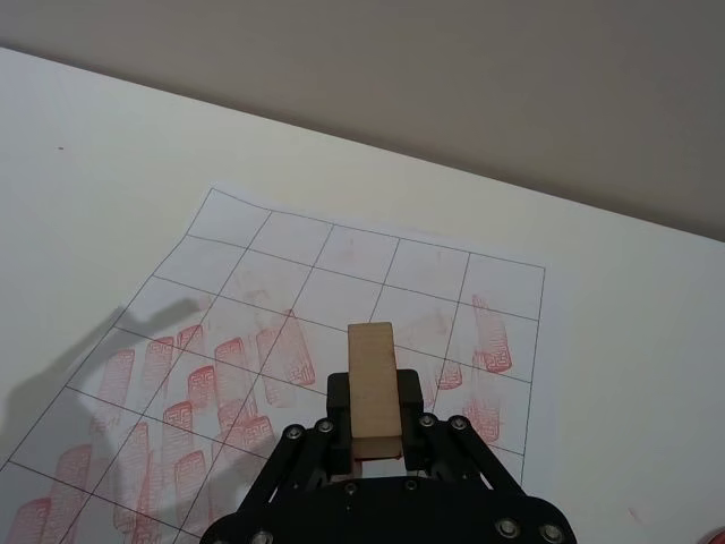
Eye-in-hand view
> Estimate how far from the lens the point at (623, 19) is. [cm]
approximately 19.3 centimetres
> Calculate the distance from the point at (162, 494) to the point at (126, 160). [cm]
approximately 21.1 centimetres
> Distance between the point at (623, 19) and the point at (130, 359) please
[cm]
approximately 27.1 centimetres
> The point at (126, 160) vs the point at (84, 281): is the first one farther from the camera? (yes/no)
yes
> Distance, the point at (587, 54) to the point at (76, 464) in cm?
approximately 28.9 centimetres
